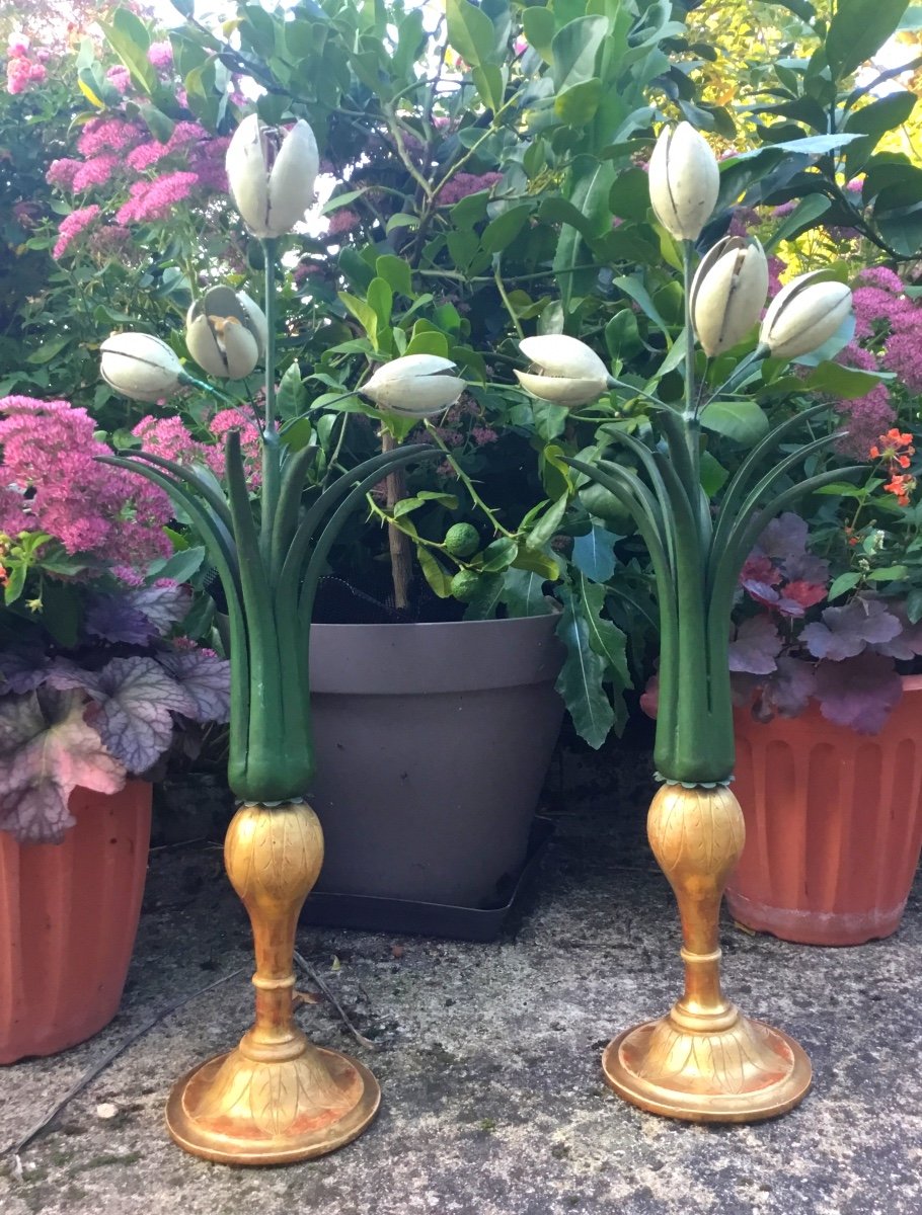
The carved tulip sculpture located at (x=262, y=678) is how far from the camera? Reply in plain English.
In this image, the depth of the carved tulip sculpture located at (x=262, y=678) is roughly 835 millimetres.
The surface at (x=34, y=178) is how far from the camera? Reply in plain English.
In this image, the depth of the surface at (x=34, y=178) is roughly 1418 millimetres.
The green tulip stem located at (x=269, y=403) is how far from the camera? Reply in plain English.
In this image, the depth of the green tulip stem located at (x=269, y=403) is roughly 860 millimetres.
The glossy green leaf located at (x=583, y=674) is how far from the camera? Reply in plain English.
In this image, the depth of the glossy green leaf located at (x=583, y=674) is roughly 1090 millimetres.
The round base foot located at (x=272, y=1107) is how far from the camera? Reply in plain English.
In this image, the depth of the round base foot located at (x=272, y=1107) is roughly 833 millimetres.
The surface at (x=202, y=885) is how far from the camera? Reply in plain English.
In this image, the depth of the surface at (x=202, y=885) is roughly 1254 millimetres.
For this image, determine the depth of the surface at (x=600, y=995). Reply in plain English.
The depth of the surface at (x=600, y=995) is 1018 millimetres.
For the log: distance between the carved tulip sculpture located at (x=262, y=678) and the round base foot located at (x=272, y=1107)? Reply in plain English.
The distance from the carved tulip sculpture located at (x=262, y=678) to the round base foot located at (x=272, y=1107) is 254 millimetres.
